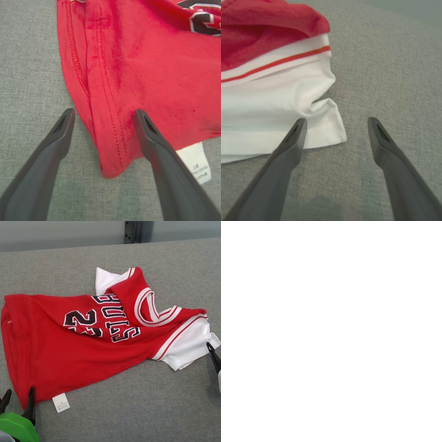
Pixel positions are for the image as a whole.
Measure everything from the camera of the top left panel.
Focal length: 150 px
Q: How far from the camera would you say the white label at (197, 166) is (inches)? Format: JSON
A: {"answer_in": 4.9}
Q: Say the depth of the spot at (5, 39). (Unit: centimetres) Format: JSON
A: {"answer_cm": 14.0}
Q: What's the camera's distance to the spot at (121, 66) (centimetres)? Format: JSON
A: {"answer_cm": 13.6}
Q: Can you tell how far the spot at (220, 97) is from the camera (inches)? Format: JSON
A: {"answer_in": 5.3}
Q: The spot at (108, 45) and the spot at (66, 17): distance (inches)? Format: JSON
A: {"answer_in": 2.3}
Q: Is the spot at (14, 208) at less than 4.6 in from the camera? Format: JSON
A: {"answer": true}
